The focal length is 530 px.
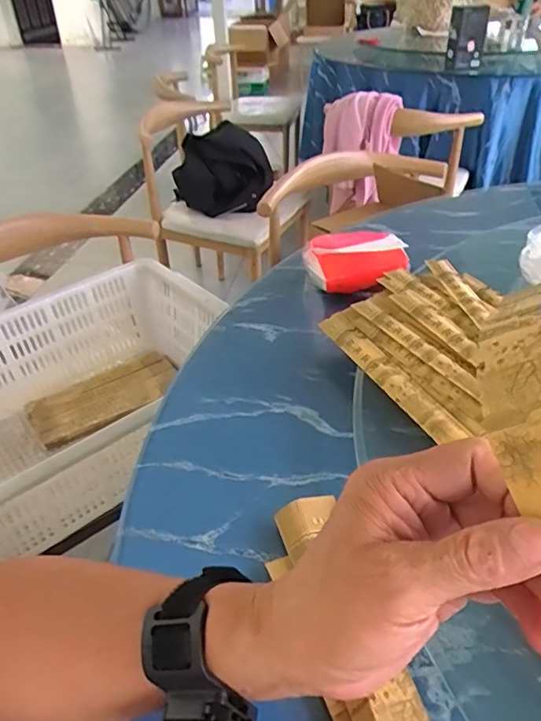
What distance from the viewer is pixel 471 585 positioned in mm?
204

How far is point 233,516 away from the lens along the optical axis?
42.4cm

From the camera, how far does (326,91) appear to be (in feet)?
7.23

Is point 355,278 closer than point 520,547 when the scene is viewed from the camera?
No

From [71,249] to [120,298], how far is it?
5.483 ft

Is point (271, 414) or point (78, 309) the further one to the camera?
point (78, 309)

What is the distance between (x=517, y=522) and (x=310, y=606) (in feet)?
0.29

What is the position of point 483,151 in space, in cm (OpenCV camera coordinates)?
(75.9, -74.2, 188.9)

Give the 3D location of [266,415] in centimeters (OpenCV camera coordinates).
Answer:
(-0.4, 5.4, 51.8)

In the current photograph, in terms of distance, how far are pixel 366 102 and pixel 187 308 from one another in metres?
0.89

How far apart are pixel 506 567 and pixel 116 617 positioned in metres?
0.20

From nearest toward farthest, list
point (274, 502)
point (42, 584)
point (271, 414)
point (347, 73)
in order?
point (42, 584) < point (274, 502) < point (271, 414) < point (347, 73)

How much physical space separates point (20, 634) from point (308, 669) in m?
0.18

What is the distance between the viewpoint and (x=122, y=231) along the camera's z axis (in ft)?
3.37

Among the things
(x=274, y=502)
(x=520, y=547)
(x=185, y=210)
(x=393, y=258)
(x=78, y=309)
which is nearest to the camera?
(x=520, y=547)

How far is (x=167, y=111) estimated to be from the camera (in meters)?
1.73

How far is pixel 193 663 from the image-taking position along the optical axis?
244mm

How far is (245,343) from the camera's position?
2.003 ft

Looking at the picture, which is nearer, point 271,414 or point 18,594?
point 18,594

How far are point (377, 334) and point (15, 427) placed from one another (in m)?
0.72

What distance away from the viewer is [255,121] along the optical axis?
8.928 feet

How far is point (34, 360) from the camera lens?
1006mm

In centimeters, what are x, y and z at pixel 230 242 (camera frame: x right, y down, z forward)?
(-12.3, -36.0, 161.5)
